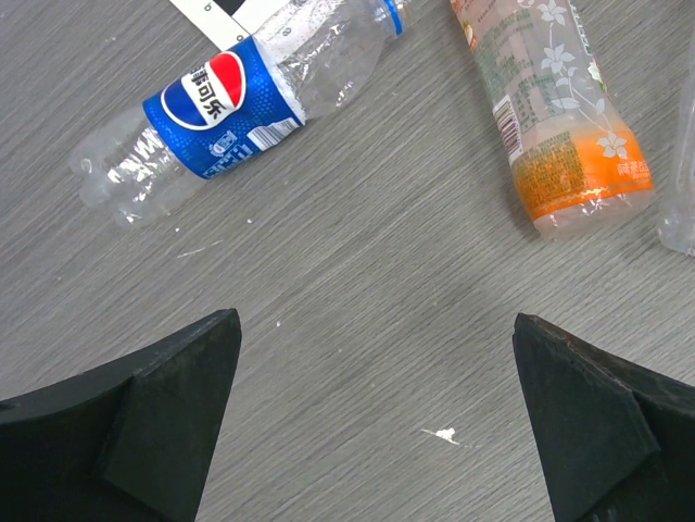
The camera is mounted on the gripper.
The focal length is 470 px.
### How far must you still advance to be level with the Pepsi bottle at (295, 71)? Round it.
7 inches

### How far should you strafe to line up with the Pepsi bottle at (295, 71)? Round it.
2 inches to the left

